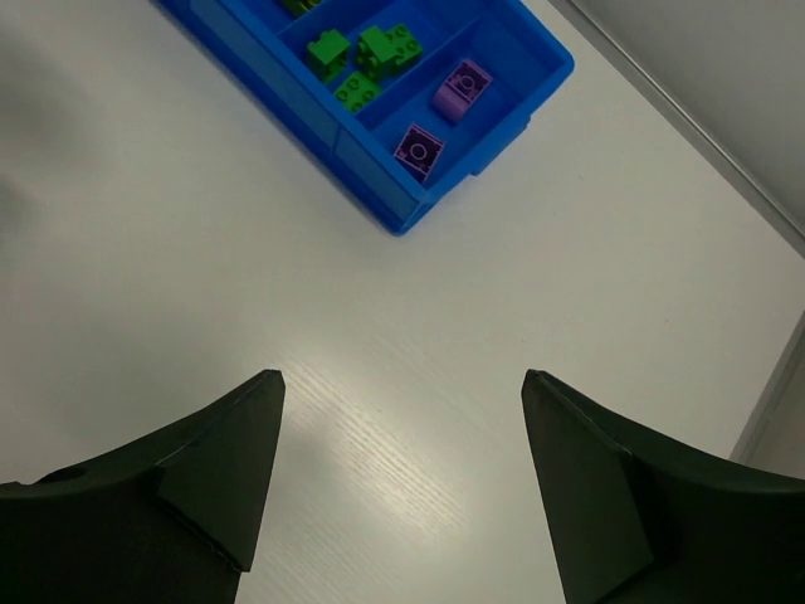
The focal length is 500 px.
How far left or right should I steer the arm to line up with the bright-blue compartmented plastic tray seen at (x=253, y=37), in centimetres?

left by 10.4cm

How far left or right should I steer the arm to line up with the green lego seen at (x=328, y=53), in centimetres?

left by 6.1cm

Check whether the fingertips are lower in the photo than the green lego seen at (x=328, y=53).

yes

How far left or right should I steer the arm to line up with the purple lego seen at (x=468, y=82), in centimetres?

right by 5.8cm

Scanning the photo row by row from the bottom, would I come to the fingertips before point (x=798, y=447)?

no

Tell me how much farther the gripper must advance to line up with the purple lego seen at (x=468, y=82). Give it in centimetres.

about 36.7cm

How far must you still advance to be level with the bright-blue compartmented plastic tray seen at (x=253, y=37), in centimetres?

about 28.3cm

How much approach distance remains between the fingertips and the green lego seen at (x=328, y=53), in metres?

about 0.339m

